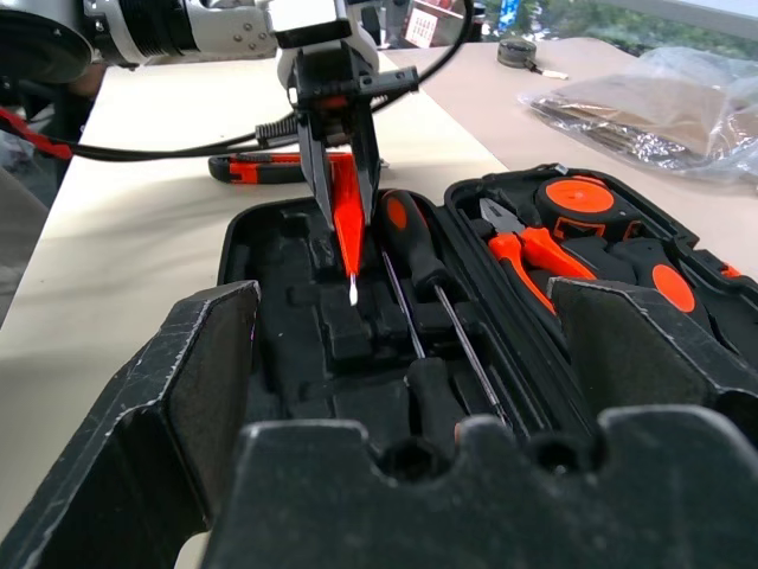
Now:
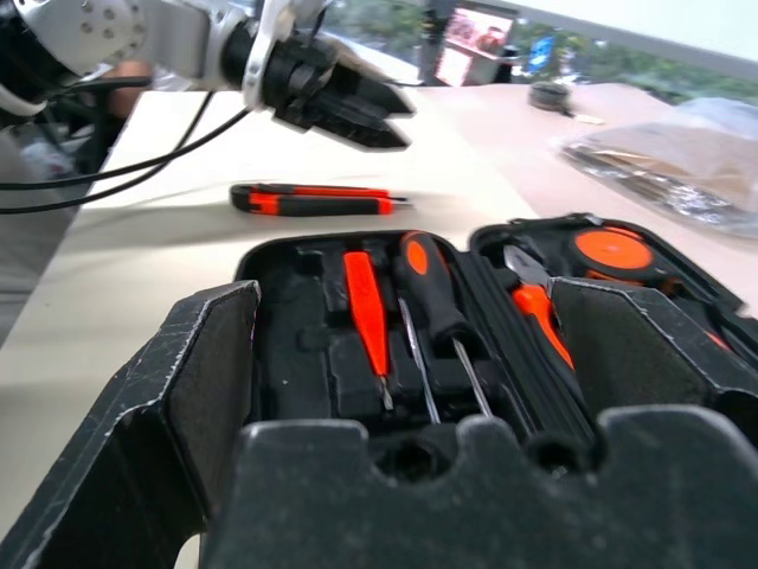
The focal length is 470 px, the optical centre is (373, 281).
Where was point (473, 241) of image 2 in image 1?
[448, 195]
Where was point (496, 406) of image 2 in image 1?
[476, 340]
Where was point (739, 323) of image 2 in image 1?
[694, 255]
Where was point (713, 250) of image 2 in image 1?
[673, 194]
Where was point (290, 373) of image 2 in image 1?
[284, 326]
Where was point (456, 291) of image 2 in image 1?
[435, 242]
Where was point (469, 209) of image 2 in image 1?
[444, 167]
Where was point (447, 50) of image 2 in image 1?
[415, 11]
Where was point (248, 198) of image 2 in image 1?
[227, 169]
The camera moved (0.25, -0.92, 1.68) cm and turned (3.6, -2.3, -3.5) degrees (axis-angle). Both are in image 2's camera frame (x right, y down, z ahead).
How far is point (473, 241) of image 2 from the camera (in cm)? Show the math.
Match in image 1: (448, 195)
Lens distortion: small
With the camera's turn undone = (448, 195) rotated by (-3.6, 2.3, 3.5) degrees = (471, 230)
Disparity in y = 230 - 241 = -11 px
Pixels from centre = 230 - 281 = -51 px
Depth = (focal length × move down - pixels from centre × move ahead) / disparity = (470 × (-0.92) - (-51) × 1.68) / (-11) = (-432.4 - (-85.68)) / (-11) = -346.72 / (-11) = 31.5 cm
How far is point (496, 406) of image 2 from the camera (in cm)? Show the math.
Match in image 1: (476, 340)
Lens distortion: small
With the camera's turn undone = (476, 340) rotated by (-3.6, 2.3, 3.5) degrees = (492, 378)
Disparity in y = 378 - 406 = -28 px
Pixels from centre = 378 - 281 = 97 px
Depth = (focal length × move down - pixels from centre × move ahead) / disparity = (470 × (-0.92) - 97 × 1.68) / (-28) = (-432.4 - 162.96) / (-28) = -595.36 / (-28) = 21.3 cm
